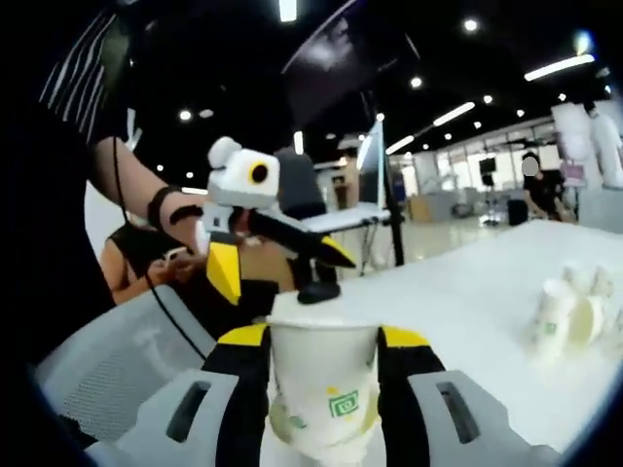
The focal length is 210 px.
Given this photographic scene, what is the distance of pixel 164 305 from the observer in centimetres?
16.2

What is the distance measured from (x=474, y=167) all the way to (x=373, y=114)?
16.785 ft

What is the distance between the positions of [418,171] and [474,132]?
2008 millimetres

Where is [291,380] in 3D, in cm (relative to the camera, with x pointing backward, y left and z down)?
(-9.0, 1.7, 7.7)

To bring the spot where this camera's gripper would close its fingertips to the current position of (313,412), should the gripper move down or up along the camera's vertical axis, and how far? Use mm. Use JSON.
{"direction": "down", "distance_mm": 43}

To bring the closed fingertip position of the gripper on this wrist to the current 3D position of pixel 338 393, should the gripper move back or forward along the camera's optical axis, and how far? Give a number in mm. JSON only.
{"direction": "back", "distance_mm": 42}

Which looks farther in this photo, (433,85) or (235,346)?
(433,85)

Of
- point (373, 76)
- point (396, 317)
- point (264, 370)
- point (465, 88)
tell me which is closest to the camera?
point (264, 370)

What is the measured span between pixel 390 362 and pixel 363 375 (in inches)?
1.25

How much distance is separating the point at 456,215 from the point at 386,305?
17.055ft

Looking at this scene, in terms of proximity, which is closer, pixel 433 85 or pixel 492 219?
pixel 433 85

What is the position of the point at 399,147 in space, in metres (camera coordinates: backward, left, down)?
(-4.916, -2.068, -2.405)

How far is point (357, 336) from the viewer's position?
0.091 meters

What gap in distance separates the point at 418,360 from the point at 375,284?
0.412m

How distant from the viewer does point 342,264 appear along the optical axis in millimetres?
250

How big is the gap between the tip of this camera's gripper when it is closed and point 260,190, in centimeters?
14.1

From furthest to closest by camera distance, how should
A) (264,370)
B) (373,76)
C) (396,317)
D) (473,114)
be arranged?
1. (473,114)
2. (373,76)
3. (396,317)
4. (264,370)

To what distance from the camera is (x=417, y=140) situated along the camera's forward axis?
182.19 inches

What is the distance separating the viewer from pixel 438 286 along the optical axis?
0.379m

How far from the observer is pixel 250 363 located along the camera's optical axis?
0.066 meters

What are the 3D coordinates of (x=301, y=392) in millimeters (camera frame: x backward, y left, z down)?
(-88, 11, 84)

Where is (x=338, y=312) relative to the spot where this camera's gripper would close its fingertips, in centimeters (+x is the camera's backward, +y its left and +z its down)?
(-24.7, -1.9, 8.9)

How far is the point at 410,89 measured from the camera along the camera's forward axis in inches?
109.94

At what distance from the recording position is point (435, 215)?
15.050 feet

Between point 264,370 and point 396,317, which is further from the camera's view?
point 396,317

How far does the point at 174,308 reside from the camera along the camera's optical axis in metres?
0.174
